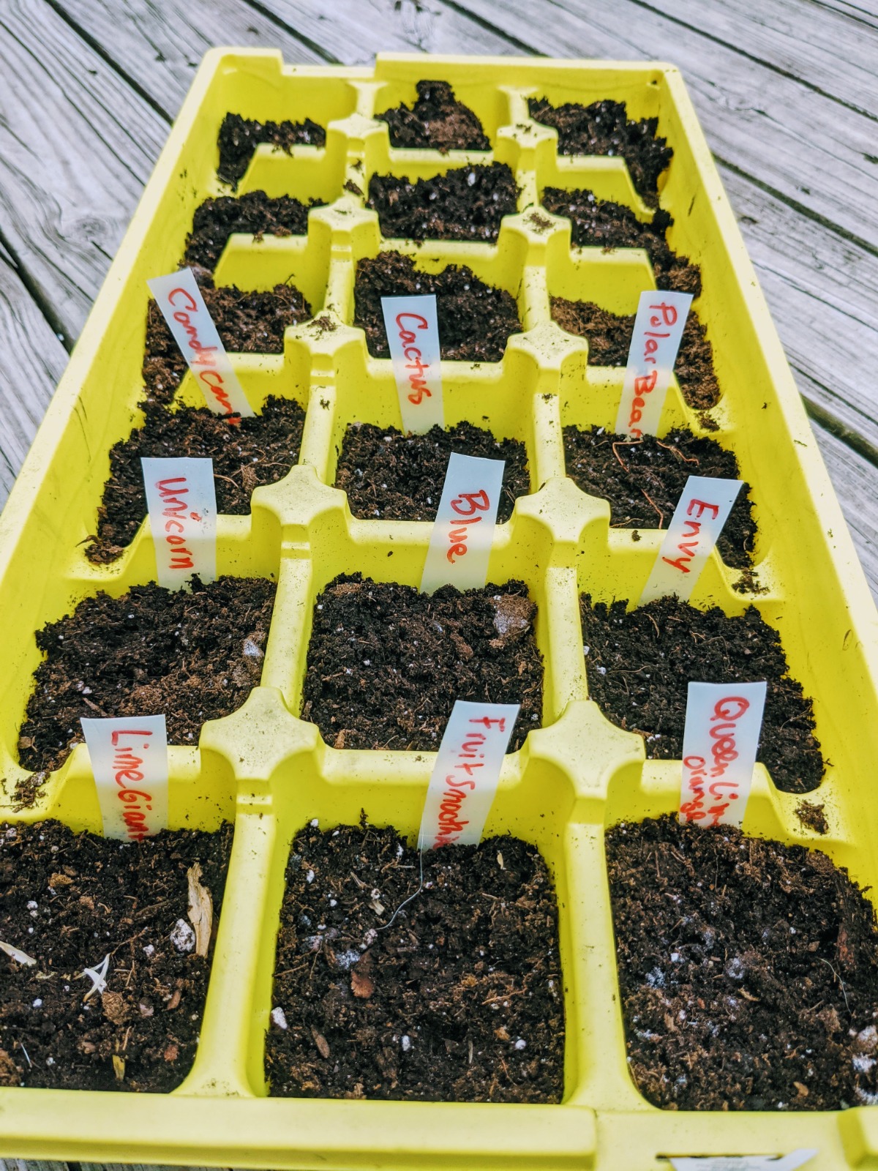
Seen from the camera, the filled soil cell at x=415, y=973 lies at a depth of 29.5 cm.
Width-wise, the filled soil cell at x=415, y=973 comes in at 7.4 cm.
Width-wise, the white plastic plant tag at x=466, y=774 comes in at 1.7 cm.
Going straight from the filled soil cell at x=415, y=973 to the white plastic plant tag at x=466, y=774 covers 5.2 cm.
